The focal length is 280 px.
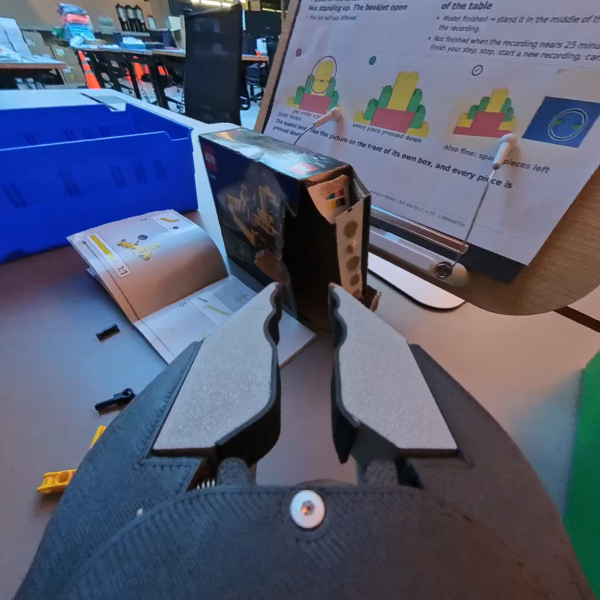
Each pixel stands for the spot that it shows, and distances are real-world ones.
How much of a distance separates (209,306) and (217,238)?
134 millimetres

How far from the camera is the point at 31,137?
16.56 inches

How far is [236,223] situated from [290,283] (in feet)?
0.302

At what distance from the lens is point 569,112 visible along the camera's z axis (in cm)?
17.2

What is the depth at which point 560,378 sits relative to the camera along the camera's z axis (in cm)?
21.7

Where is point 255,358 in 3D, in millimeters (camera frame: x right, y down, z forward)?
(-14, 18, 88)

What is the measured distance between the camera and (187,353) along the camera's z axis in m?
0.090

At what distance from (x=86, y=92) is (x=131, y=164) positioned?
1.603 meters

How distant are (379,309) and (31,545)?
10.68 inches

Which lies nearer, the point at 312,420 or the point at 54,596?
the point at 54,596

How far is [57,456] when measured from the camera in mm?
165

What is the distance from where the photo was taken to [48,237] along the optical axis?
0.322 m

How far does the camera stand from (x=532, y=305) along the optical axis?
18.5 cm

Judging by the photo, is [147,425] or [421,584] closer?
[421,584]

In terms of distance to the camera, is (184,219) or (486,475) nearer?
(486,475)

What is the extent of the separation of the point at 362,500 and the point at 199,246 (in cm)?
27.0

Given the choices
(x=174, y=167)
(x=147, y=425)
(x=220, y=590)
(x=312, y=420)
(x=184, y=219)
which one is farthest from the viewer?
(x=174, y=167)

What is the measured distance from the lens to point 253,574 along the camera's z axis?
4.1 cm

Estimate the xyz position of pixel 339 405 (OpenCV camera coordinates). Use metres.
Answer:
(0.010, 0.027, 0.072)

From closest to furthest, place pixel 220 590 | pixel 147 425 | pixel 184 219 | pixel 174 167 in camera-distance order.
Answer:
pixel 220 590, pixel 147 425, pixel 184 219, pixel 174 167

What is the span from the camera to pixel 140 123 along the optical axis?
0.458 meters

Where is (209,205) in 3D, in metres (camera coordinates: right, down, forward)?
(-0.136, -0.142, 0.440)

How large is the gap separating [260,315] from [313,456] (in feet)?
0.360
